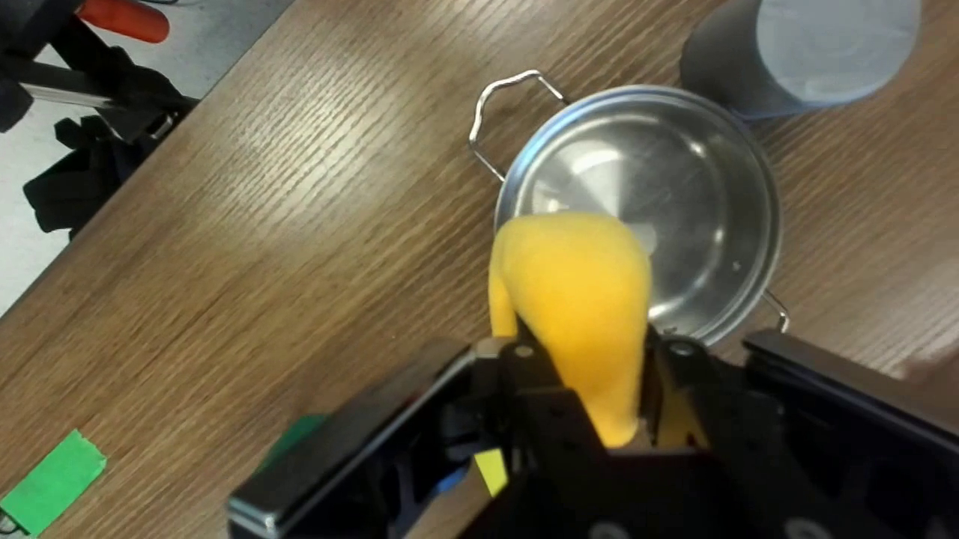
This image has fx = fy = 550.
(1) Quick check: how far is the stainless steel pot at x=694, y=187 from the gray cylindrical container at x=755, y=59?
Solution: 0.073 metres
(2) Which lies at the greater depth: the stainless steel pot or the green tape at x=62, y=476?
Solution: The green tape
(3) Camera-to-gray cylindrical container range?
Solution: 0.155 metres
